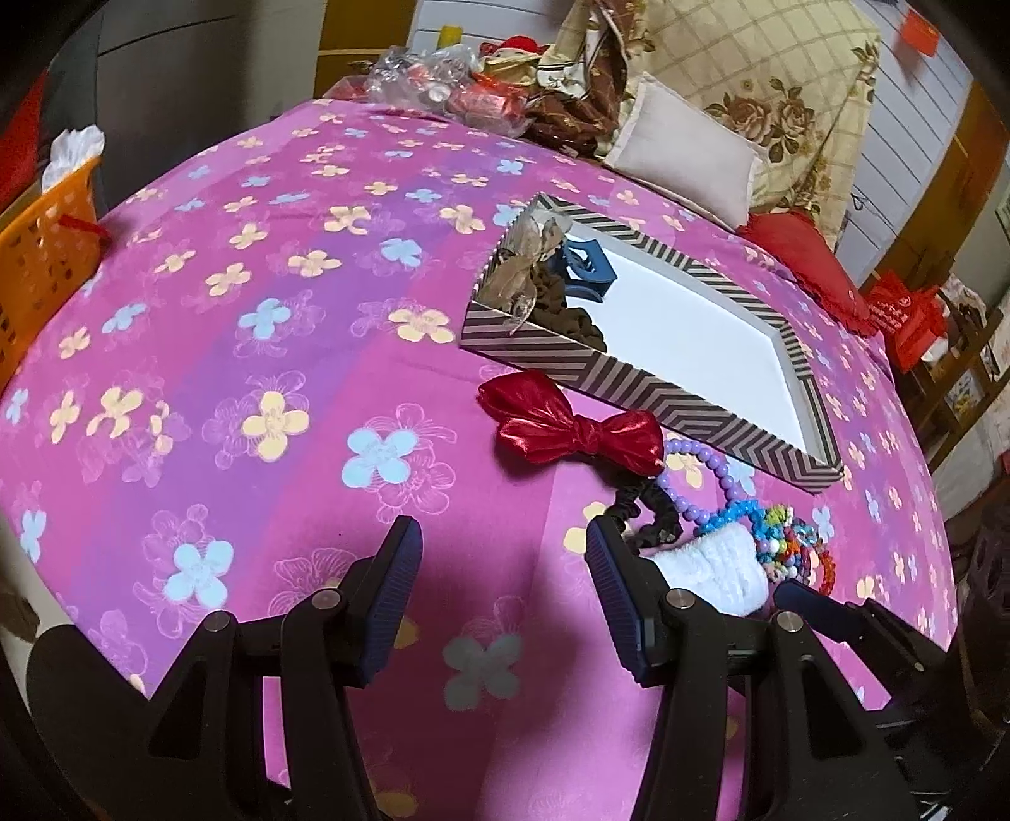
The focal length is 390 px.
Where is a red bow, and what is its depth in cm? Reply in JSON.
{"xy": [538, 425], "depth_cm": 19.4}
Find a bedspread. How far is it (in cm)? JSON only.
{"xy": [197, 423], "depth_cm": 16.7}
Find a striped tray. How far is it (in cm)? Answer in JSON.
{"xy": [489, 331], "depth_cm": 22.5}
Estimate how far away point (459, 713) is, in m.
0.130
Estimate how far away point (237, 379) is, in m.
0.189
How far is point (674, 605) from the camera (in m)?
0.073
